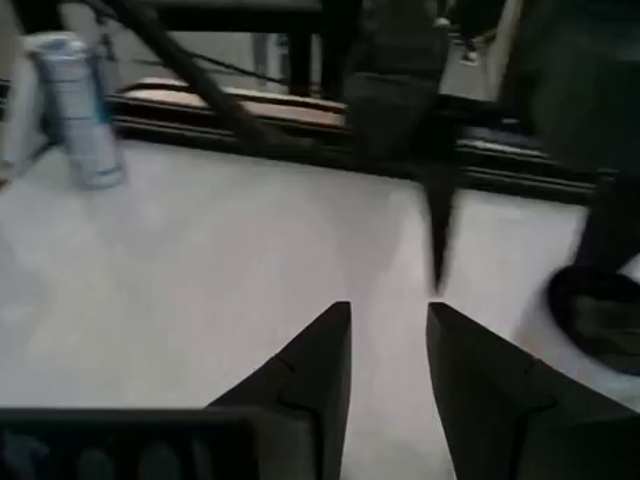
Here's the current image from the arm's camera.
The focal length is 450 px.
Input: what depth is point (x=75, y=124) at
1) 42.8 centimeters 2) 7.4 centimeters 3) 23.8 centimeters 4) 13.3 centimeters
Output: 1
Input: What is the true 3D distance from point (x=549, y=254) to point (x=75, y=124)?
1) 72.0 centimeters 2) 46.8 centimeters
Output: 2
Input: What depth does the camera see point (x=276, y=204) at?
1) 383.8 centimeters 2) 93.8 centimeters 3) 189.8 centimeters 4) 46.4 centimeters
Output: 4
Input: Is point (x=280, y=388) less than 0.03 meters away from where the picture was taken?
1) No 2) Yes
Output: 1
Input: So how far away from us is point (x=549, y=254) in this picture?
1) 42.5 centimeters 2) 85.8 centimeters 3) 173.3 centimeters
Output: 1
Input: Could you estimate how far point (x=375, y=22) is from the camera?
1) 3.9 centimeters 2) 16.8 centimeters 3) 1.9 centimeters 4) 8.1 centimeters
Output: 2
